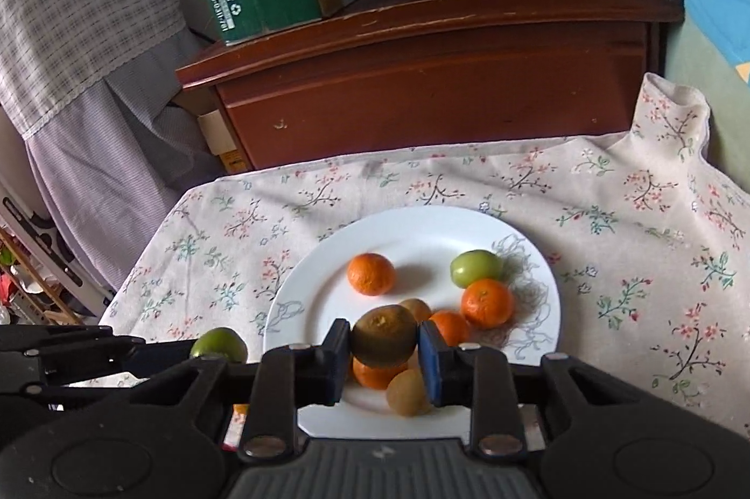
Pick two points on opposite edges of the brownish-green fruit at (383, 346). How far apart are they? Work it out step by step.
True size ~ 2.2 cm
Opposite edges: (383, 306), (383, 368)
Size in pixels = 368 - 306 = 62 px
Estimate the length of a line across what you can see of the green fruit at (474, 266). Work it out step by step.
True size ~ 3.6 cm
Opposite edges: (451, 273), (501, 260)
Size in pixels = sqrt((501 - 451)**2 + (273 - 260)**2) = 52 px
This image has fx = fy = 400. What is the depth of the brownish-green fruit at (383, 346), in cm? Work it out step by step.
Distance from the camera = focal length * true size / size in pixels = 400 * 2.2 / 62 = 14.2 cm
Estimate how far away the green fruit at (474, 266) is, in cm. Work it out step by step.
Distance from the camera = focal length * true size / size in pixels = 400 * 3.6 / 52 = 27.7 cm
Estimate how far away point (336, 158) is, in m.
0.422
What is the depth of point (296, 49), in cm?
32.6
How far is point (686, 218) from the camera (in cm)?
26.4
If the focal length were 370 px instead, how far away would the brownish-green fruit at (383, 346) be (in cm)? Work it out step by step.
Distance from the camera = focal length * true size / size in pixels = 370 * 2.2 / 62 = 13.1 cm
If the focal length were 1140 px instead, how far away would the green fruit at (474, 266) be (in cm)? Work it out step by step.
Distance from the camera = focal length * true size / size in pixels = 1140 * 3.6 / 52 = 78.9 cm
